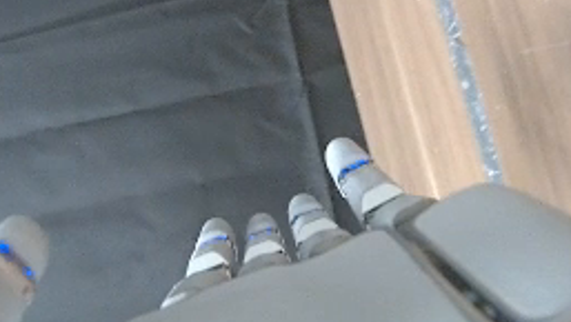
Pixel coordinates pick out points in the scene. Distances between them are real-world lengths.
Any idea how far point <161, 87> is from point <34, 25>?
0.159m.

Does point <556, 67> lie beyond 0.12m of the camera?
Yes.

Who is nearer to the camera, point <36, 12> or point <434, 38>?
Point <434, 38>.

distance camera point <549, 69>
0.200m.

